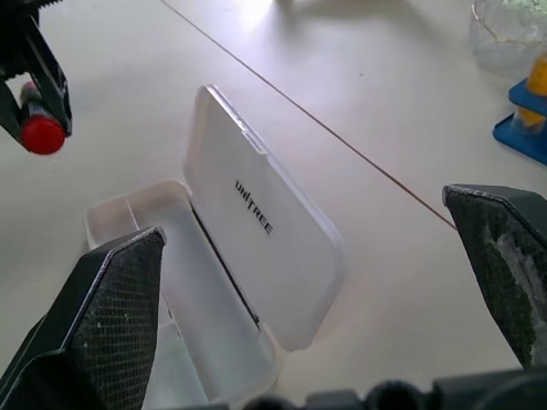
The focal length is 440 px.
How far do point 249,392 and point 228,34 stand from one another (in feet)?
1.600

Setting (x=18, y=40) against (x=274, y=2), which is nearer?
(x=18, y=40)

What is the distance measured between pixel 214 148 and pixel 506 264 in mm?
259

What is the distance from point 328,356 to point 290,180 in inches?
4.38

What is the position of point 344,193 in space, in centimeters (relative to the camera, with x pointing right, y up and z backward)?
(6.0, 0.9, -37.3)

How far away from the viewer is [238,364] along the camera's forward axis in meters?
0.261

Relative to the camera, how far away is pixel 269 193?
10.22 inches

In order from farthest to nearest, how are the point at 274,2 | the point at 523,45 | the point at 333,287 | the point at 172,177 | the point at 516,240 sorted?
the point at 274,2 > the point at 523,45 > the point at 172,177 > the point at 333,287 > the point at 516,240

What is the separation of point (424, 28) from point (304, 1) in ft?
0.615

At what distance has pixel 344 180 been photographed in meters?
0.384

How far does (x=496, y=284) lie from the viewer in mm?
80

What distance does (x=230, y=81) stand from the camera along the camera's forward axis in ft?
1.653

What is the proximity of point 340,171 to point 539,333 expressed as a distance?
12.99 inches

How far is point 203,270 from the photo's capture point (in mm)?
313

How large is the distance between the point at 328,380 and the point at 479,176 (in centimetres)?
23.9

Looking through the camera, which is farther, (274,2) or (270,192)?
(274,2)

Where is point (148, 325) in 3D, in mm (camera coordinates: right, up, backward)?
(-26, -25, -88)

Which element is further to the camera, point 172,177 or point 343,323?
point 172,177

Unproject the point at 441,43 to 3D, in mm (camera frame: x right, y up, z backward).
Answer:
(220, 212, -568)

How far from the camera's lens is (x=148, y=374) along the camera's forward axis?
0.083 metres

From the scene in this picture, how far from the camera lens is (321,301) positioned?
0.732 feet

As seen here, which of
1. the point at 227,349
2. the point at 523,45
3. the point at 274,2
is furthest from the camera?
the point at 274,2

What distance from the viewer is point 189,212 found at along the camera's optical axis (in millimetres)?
355
